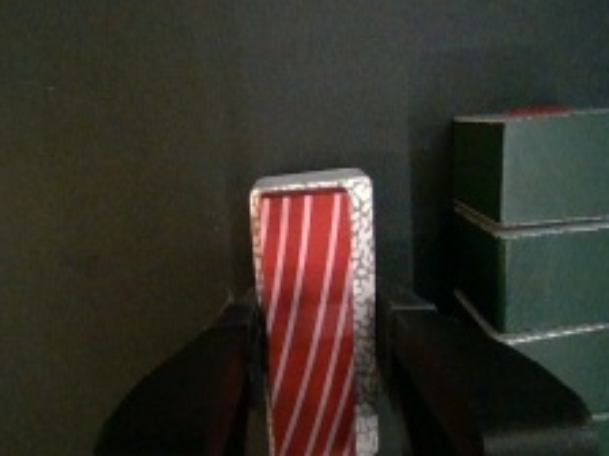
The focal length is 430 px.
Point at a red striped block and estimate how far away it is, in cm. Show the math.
Position in the image: (305, 237)
Edges: (271, 351), (353, 349)
Size in pixels = √((353 - 271)² + (351 - 349)²) = 82 px
Real size ≈ 2.3 cm
Depth = focal length · real size / size in pixels = 430 · 2.3 / 82 = 12.1 cm
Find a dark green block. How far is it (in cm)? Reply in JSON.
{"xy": [512, 169], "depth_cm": 11.1}
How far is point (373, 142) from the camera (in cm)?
14.2
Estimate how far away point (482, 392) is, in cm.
7.9
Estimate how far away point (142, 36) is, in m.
0.135
